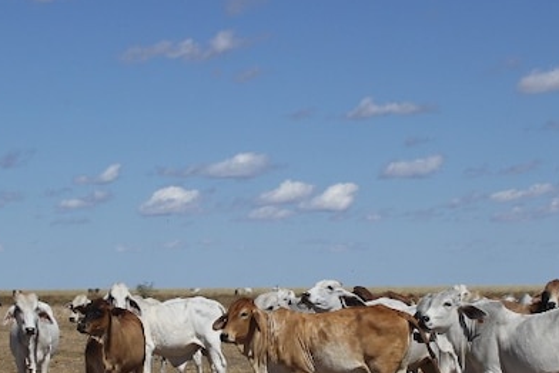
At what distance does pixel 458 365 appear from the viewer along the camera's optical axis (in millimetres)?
17813

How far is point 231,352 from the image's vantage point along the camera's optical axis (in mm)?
41093

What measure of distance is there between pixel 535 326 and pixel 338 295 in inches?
341

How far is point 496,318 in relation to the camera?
664 inches

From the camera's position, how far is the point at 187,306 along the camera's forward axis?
25.7 m

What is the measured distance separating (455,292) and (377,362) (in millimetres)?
3344

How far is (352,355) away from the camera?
1677cm

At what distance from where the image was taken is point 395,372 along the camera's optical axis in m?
16.6

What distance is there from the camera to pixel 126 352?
65.8 feet

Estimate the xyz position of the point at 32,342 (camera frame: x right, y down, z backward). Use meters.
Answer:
(-4.29, 2.71, -22.07)

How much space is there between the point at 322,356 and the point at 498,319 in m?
2.34

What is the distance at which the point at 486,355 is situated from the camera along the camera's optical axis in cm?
1660

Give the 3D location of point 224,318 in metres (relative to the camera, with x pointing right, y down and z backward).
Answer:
(-0.74, 1.78, -17.30)

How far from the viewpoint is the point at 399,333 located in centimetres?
1668

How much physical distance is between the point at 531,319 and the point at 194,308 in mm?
10441

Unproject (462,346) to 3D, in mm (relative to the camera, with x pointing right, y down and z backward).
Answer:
(2474, 2170, -17404)
